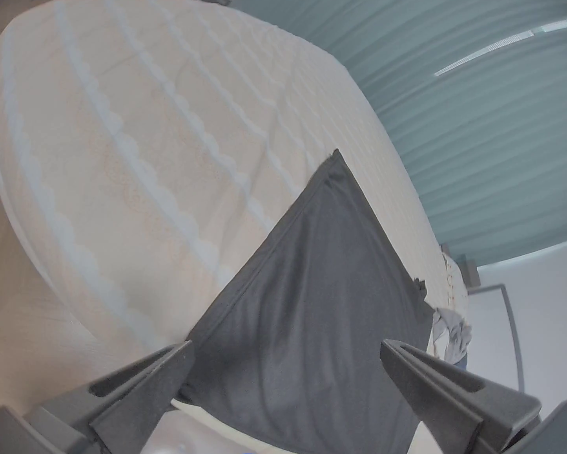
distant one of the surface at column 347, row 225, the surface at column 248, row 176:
surface at column 347, row 225
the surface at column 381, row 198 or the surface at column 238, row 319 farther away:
surface at column 381, row 198
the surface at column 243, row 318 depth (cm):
15.9
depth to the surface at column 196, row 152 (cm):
18.1
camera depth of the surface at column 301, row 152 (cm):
30.7
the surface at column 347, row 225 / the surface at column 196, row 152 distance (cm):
23.9
